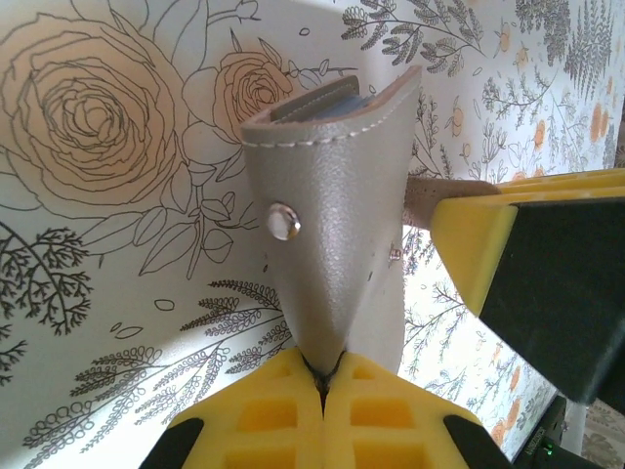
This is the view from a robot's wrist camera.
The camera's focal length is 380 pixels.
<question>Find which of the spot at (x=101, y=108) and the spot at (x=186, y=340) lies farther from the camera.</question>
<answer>The spot at (x=186, y=340).</answer>
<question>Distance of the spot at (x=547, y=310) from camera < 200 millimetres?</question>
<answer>Yes.</answer>
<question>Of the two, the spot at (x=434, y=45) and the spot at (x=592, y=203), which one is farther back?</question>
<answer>The spot at (x=434, y=45).</answer>
